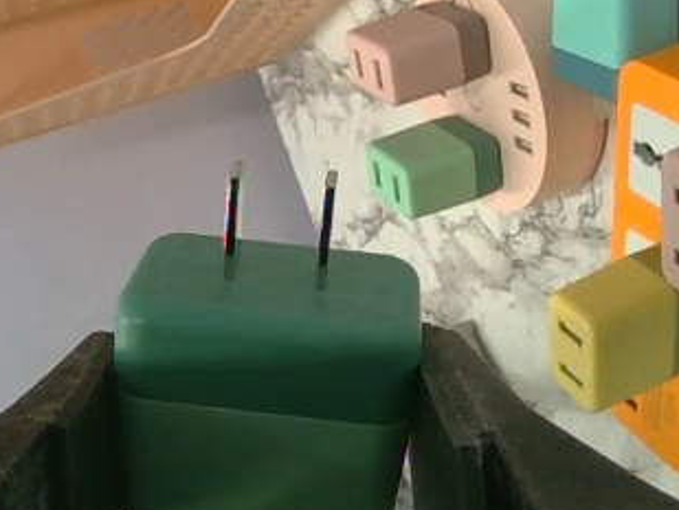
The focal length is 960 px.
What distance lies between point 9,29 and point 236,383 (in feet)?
1.99

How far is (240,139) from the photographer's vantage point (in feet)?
2.71

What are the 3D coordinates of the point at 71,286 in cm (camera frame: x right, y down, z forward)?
(-22.1, 2.6, 78.1)

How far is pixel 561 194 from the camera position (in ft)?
1.33

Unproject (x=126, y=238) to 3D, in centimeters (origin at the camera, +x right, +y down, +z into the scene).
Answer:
(-17.9, -1.4, 79.6)

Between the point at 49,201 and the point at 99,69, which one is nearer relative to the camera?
the point at 99,69

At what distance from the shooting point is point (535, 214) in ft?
1.50

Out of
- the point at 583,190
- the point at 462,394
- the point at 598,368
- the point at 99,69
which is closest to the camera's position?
the point at 462,394

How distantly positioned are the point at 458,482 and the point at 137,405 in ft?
0.16

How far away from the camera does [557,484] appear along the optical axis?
85 millimetres

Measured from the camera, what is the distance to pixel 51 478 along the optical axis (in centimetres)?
9.5

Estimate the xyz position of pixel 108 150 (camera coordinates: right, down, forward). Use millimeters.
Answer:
(-194, -88, 794)

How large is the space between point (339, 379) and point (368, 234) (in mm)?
561

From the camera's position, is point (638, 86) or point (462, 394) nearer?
point (462, 394)

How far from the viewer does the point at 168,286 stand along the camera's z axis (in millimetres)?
130

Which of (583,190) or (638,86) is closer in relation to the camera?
(638,86)

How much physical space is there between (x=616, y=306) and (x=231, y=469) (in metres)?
0.20

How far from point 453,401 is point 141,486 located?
49 millimetres

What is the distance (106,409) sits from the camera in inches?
4.82

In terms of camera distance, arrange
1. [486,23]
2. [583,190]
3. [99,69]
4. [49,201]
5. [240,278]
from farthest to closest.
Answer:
[49,201]
[99,69]
[583,190]
[486,23]
[240,278]

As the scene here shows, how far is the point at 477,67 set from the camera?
0.38 m

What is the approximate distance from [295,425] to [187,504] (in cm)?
2.0

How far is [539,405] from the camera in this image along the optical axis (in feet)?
1.73
